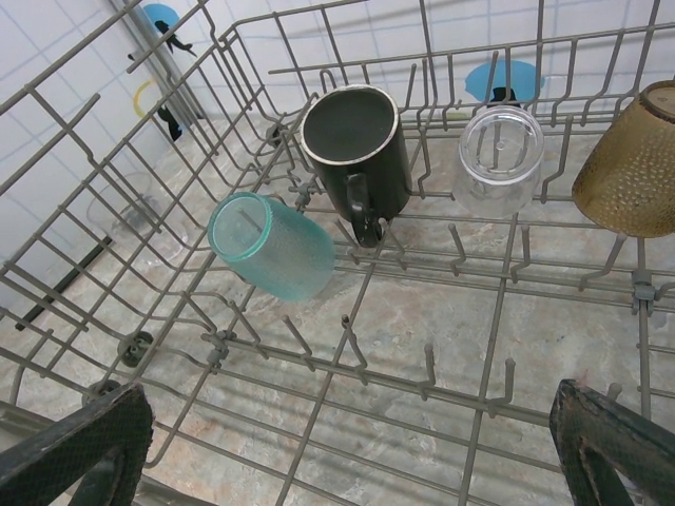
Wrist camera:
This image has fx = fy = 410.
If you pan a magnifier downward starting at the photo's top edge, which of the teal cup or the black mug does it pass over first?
the black mug

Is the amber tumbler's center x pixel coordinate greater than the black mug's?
yes

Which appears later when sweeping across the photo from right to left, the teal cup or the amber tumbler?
the teal cup

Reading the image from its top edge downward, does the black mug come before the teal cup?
yes

